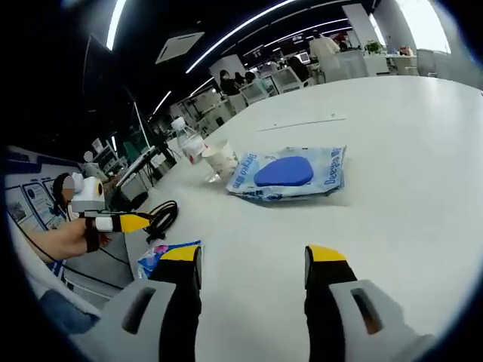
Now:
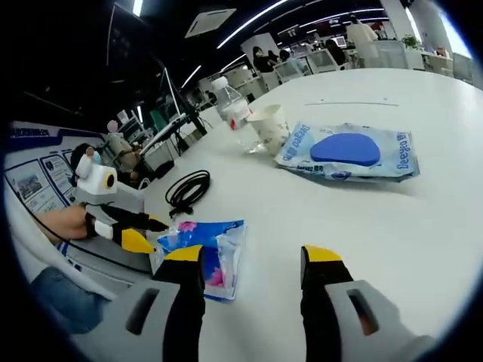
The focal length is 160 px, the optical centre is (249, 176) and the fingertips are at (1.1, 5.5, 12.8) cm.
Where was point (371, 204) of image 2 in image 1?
[303, 217]
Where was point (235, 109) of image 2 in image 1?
[192, 146]
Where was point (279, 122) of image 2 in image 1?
[227, 155]
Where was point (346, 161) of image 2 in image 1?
[282, 183]
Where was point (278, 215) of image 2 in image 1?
[229, 234]
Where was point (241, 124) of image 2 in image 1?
[198, 159]
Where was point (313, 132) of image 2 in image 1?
[259, 159]
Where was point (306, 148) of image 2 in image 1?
[251, 175]
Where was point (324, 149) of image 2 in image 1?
[265, 175]
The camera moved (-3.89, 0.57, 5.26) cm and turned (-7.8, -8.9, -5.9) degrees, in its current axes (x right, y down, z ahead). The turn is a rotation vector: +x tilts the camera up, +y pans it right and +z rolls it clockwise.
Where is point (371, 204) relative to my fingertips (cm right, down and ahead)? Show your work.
Match in image 1: (303, 217)
Lens distortion: too large to triangulate
Estimated depth ≈ 13.3 cm
Right of the camera ≈ 13.2 cm
Down from the camera ≈ 3.0 cm
Offset = (right, down, depth) - fingertips = (13.2, 3.0, 13.3) - (1.1, 5.5, 12.8) = (12.1, -2.5, 0.5) cm
Between the fingers? no
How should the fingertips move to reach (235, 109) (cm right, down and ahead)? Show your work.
Match in image 1: (192, 146)
Lens distortion: too large to triangulate
Estimated depth ≈ 28.9 cm
Right of the camera ≈ -2.7 cm
Down from the camera ≈ -12.9 cm
Offset = (right, down, depth) - fingertips = (-2.7, -12.9, 28.9) - (1.1, 5.5, 12.8) = (-3.8, -18.4, 16.1) cm
Between the fingers? no
